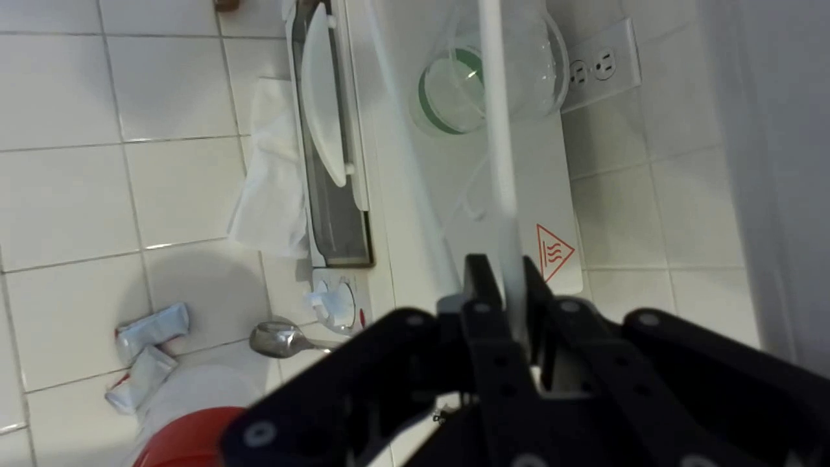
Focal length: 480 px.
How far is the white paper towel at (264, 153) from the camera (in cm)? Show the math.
Actual size ≈ 19.8 cm
Endpoints: (261, 78), (268, 253)
Apparent size = √((268 − 261)² + (253 − 78)²) = 175 px
Distance from the camera = focal length × actual size / apparent size = 480 × 19.8 / 175 = 54.3 cm
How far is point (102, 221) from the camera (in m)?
0.467
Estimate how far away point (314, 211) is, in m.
0.508
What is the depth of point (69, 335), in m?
0.449
